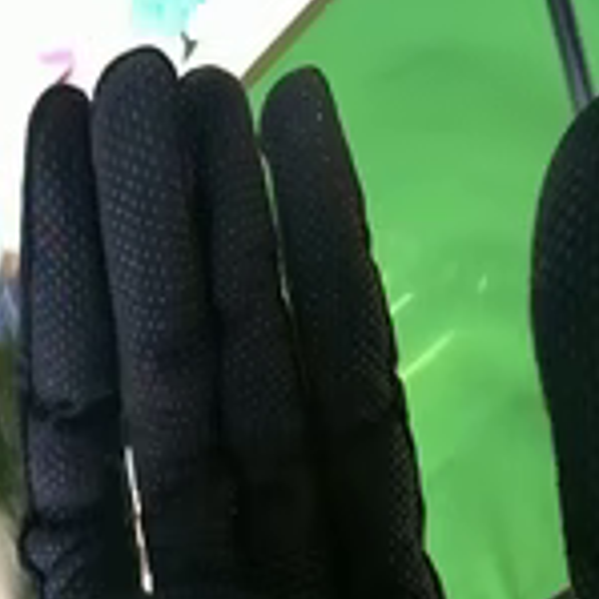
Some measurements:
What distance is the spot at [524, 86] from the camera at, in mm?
1302 millimetres
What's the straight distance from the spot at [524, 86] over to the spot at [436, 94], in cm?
22.8 centimetres
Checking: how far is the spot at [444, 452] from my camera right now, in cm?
147.5 centimetres
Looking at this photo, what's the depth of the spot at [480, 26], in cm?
129.4 centimetres
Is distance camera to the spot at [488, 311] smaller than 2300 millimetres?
yep
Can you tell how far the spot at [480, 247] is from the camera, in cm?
139.1 centimetres
